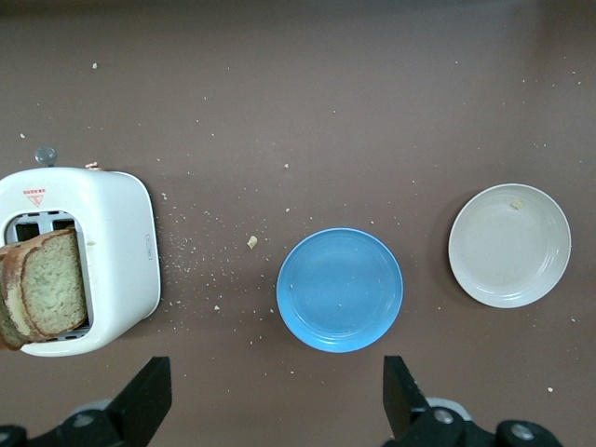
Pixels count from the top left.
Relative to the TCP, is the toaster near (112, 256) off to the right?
No.
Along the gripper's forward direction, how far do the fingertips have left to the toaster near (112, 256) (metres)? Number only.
0.261
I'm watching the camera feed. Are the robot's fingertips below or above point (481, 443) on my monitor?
Above.
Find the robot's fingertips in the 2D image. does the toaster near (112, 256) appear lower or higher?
Higher.
